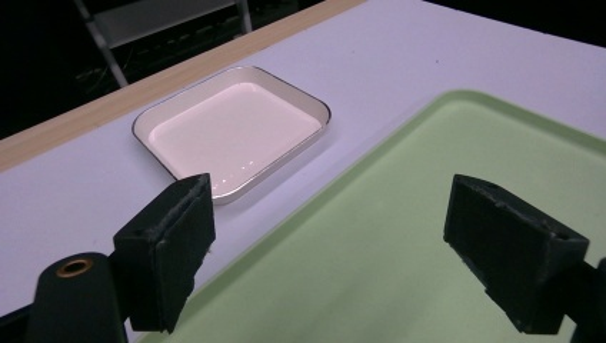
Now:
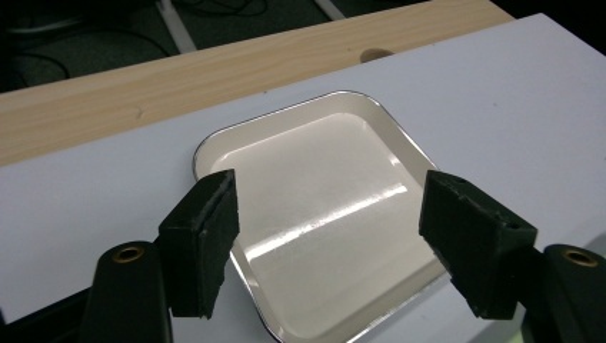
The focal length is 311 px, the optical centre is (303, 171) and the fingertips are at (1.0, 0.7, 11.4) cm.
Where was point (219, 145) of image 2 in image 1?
[150, 121]
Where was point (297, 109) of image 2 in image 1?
[203, 85]
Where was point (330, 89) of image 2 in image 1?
[227, 68]
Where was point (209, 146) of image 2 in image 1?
[142, 122]
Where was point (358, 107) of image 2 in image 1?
[249, 76]
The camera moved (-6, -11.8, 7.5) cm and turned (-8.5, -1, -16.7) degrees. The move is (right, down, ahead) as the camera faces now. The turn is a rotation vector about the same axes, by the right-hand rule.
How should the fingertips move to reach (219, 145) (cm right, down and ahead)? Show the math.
Match in image 1: (150, 121)
Lens distortion: small
Without the rotation = (150, 121) rotated by (8.5, 1, 16.7) degrees = (178, 30)
Disparity in y = 30 - 145 = -115 px
Pixels from centre = 30 - 171 = -141 px
Depth = (focal length * move down - pixels from centre * move ahead) / disparity = (311 * (-11.8) - (-141) * 7.5) / (-115) = (-3669.8 - (-1057.5)) / (-115) = -2612.3 / (-115) = 22.7 cm
Right of the camera = (x - centre x) * depth / focal length = (219 - 303) * 22.7 / 311 = -6.1 cm
Down from the camera = (y - centre y) * depth / focal length = (145 - 171) * 22.7 / 311 = -1.9 cm
From the fingertips = (right, down, depth) - fingertips = (-6.1, -1.9, 22.7) - (1.0, 0.7, 11.4) = (-7.1, -2.6, 11.3) cm
Between the fingers? no
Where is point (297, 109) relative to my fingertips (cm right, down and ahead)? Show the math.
Match in image 1: (203, 85)
Lens distortion: small
Without the rotation = (203, 85) rotated by (8.5, 1, 16.7) degrees = (240, 8)
Disparity in y = 8 - 109 = -101 px
Pixels from centre = 8 - 171 = -163 px
Depth = (focal length * move down - pixels from centre * move ahead) / disparity = (311 * (-11.8) - (-163) * 7.5) / (-101) = (-3669.8 - (-1222.5)) / (-101) = -2447.3 / (-101) = 24.2 cm
Right of the camera = (x - centre x) * depth / focal length = (297 - 303) * 24.2 / 311 = -0.5 cm
Down from the camera = (y - centre y) * depth / focal length = (109 - 171) * 24.2 / 311 = -4.8 cm
From the fingertips = (right, down, depth) - fingertips = (-0.5, -4.8, 24.2) - (1.0, 0.7, 11.4) = (-1.5, -5.5, 12.8) cm
Between the fingers? no
